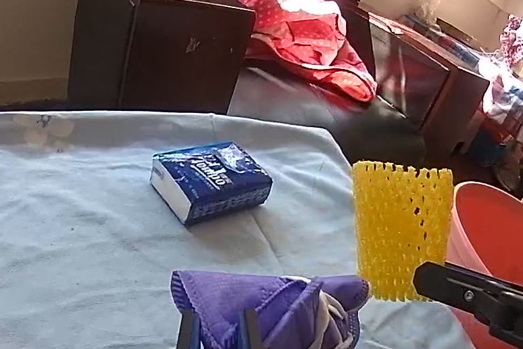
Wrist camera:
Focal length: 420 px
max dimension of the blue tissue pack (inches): 3
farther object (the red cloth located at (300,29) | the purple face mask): red cloth
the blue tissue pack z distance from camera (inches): 11
